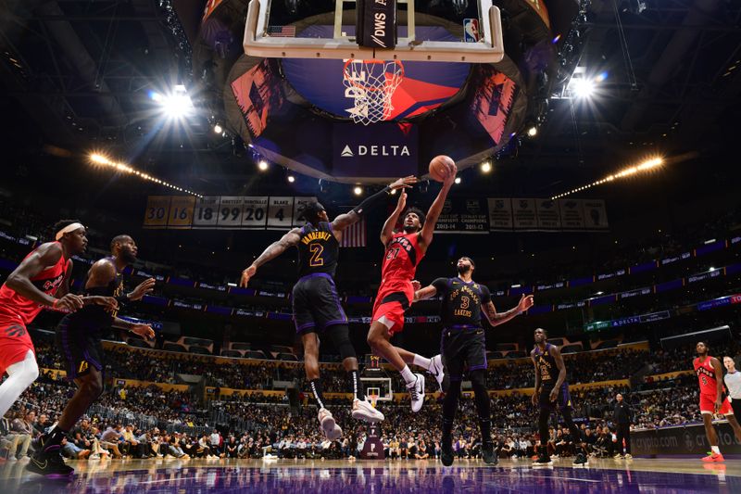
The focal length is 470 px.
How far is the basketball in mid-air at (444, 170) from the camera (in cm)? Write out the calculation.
Opposite edges: (428, 168), (456, 168)
Actual size ≈ 29.7 cm
Size in the image = 456 - 428 = 28 px
Depth = focal length * actual size / size in the image = 470 * 29.7 / 28 = 498.5 cm
